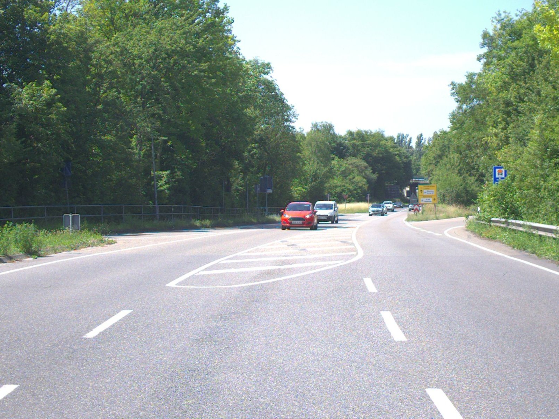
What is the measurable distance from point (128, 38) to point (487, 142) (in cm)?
2068

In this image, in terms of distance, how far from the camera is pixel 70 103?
54.1m

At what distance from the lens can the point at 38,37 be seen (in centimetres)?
5779

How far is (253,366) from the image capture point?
1032 centimetres

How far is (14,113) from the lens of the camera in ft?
176

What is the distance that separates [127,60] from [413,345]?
58.8m

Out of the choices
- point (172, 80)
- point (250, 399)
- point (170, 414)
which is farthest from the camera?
point (172, 80)

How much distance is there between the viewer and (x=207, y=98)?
7061 centimetres

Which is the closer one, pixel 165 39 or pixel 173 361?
pixel 173 361

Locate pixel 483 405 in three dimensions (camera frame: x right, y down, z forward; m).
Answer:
(1.44, 1.38, 8.46)

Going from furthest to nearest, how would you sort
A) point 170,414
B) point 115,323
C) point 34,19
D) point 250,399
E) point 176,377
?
point 34,19
point 115,323
point 176,377
point 250,399
point 170,414

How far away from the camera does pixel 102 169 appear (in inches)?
2378

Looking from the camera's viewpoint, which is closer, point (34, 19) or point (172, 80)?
point (34, 19)

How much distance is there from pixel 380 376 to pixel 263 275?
11874 millimetres

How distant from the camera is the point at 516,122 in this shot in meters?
54.3

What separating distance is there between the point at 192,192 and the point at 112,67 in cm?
1386

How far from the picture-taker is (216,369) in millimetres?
10091

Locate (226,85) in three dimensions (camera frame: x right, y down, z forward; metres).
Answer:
(-3.18, -7.45, 72.27)

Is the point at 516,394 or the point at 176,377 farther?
the point at 176,377

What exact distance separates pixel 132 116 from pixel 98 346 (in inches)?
2128

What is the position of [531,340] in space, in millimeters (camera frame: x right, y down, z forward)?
(2539, 1319, 12033)

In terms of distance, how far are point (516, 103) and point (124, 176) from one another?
23661mm

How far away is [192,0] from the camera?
6997 centimetres
